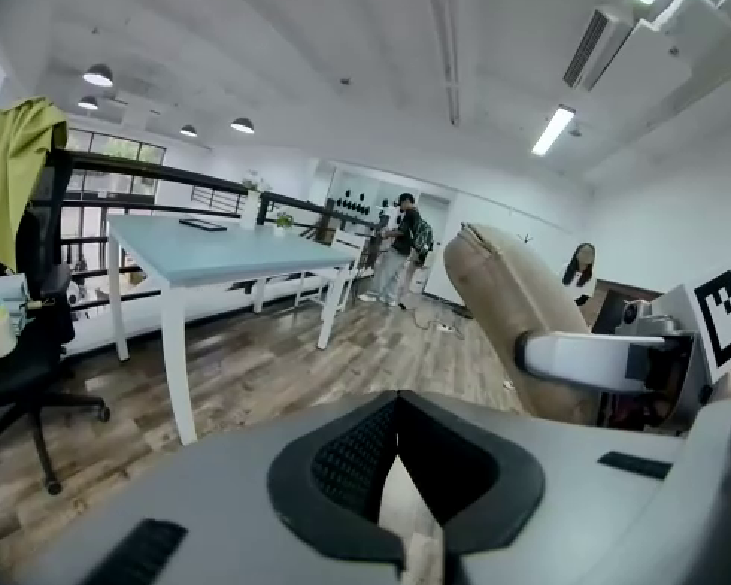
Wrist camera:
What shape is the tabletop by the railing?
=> Rectangular
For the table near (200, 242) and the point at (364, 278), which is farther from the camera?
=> The point at (364, 278)
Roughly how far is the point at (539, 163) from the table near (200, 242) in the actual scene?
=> 4.83 meters
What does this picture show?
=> It shows a wide-angle view from a gripper in a bright room with a table, an office chair, two people and a second gripper holding a tan object.
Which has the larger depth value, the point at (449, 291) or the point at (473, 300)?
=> The point at (449, 291)
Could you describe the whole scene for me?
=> This is a bright indoor space with white walls, a wood-look floor and a dark railing along one side. A light blue-topped table with white legs stands by the railing, near a black office chair with a yellow-green garment over it. Two people are in the background, and gripper parts fill the foreground, with a tan object held in the one on the right.
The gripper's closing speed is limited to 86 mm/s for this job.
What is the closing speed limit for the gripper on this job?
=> The gripper's closing speed is limited to 86 mm/s.
